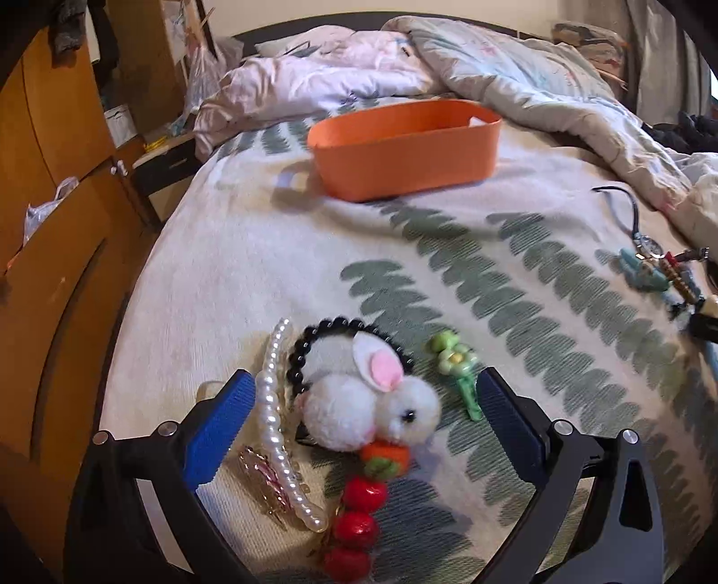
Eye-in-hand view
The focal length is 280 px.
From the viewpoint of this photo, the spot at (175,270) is 22.4 cm away.
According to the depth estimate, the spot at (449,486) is 9.9 cm from the camera.
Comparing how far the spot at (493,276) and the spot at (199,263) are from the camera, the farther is the spot at (199,263).
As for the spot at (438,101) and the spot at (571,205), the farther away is the spot at (438,101).
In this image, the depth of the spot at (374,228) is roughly 22.1 cm.
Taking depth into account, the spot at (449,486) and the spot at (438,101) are 39.2 cm apart.
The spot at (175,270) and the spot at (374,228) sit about 19.1 cm from each other.
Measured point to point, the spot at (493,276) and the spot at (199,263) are 24.3 cm apart.
